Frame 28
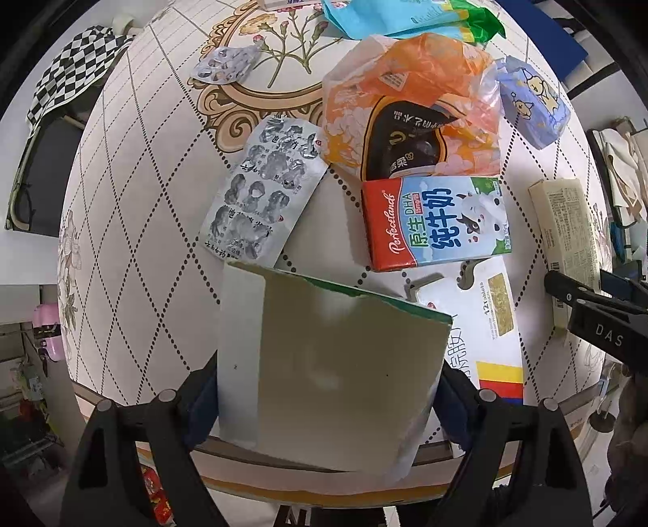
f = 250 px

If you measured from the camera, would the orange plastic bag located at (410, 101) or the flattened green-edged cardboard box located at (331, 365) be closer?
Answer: the flattened green-edged cardboard box
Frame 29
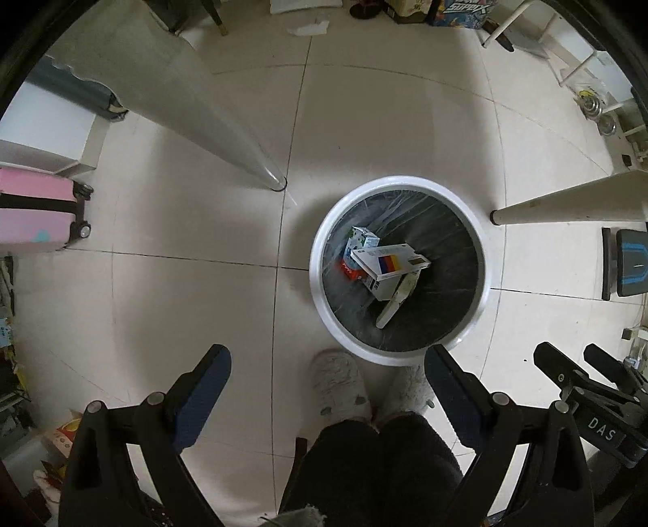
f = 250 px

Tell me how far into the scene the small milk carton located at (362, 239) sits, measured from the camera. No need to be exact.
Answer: 44 cm
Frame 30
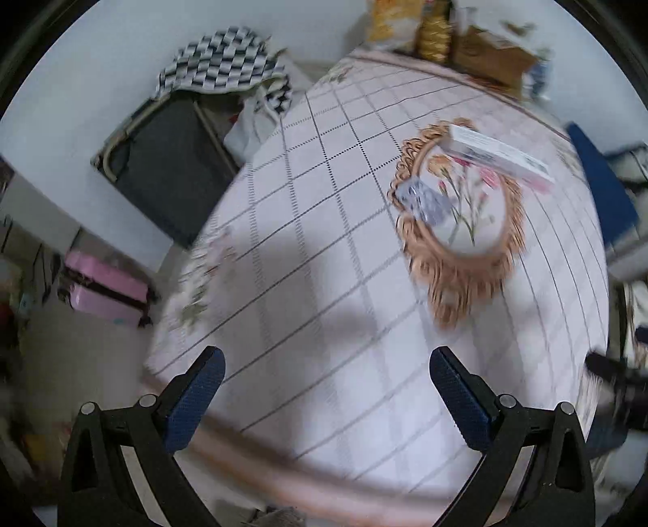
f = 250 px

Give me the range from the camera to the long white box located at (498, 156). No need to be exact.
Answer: 28 cm
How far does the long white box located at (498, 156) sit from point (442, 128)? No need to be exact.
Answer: 12 cm
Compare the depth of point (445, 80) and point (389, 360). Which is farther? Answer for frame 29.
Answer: point (445, 80)
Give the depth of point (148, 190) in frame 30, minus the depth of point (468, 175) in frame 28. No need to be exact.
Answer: 54 cm
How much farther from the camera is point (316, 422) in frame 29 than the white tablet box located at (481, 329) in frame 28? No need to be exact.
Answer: 44 cm
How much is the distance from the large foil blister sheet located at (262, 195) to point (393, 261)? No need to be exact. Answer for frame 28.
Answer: 11 cm
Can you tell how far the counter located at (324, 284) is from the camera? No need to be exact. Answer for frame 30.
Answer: 26 cm
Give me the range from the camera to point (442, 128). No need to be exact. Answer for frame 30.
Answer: 35 cm
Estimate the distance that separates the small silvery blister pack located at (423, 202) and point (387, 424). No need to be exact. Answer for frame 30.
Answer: 26 cm
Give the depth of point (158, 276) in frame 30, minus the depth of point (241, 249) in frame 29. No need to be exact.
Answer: 45 cm
